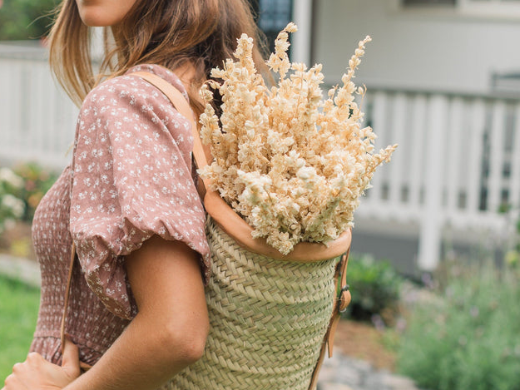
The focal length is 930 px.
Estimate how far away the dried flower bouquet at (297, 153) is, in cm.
134.4
